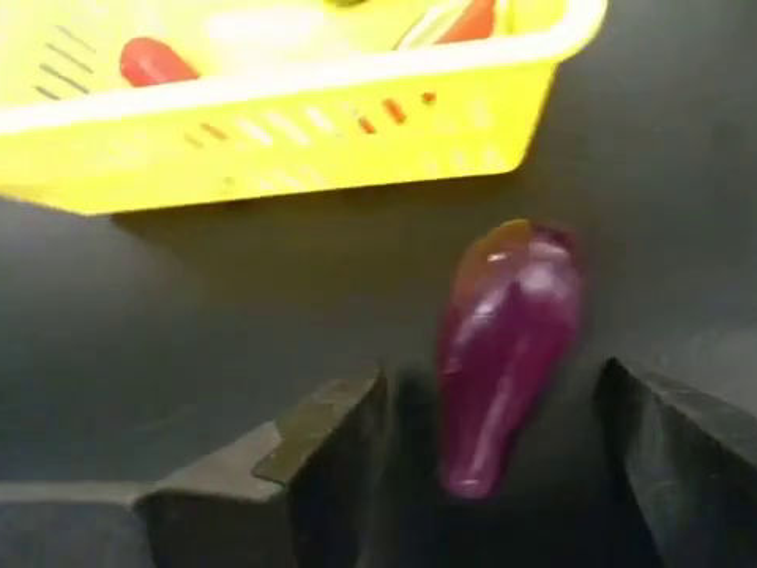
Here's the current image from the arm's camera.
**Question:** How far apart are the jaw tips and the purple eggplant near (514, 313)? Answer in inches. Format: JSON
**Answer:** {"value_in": 0.7}

